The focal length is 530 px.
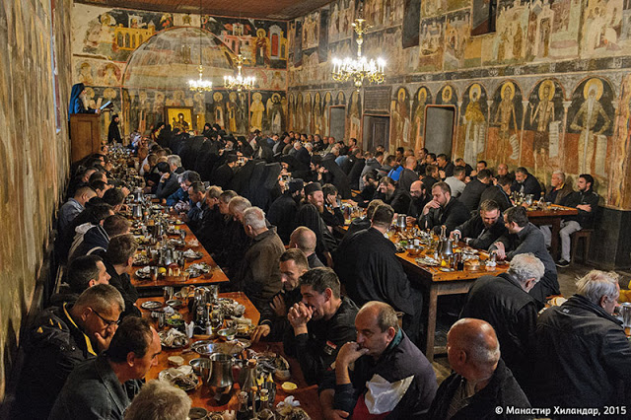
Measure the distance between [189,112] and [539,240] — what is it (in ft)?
73.0

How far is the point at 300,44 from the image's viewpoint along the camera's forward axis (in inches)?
1005

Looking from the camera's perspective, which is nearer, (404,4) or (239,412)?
(239,412)

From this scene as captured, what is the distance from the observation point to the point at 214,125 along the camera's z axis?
24453mm

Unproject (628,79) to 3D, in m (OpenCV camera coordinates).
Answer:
(5.78, -2.41, 9.73)

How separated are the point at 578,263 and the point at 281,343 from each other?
8.61 metres

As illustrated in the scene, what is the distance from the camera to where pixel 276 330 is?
4.33 metres

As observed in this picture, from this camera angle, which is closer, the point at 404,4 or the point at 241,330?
the point at 241,330

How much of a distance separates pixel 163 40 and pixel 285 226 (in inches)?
809

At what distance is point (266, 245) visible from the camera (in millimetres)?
5891

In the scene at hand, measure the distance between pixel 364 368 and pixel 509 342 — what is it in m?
1.78

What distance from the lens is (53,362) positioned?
3.39 meters

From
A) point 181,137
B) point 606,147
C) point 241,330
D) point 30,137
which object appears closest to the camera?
point 241,330

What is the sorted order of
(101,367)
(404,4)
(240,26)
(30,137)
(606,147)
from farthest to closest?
(240,26)
(404,4)
(606,147)
(30,137)
(101,367)

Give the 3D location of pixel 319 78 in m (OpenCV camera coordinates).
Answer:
(0.20, -5.80, 23.22)

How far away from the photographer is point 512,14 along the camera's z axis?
12.4 metres

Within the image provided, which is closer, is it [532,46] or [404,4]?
[532,46]

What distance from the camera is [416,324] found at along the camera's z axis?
21.0 feet

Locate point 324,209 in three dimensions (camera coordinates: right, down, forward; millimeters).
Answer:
(154, -8, 8664)

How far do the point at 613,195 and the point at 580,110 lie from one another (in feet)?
6.15

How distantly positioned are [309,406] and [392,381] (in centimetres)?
56

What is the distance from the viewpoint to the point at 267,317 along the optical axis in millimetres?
4465

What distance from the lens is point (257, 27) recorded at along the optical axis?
86.7ft
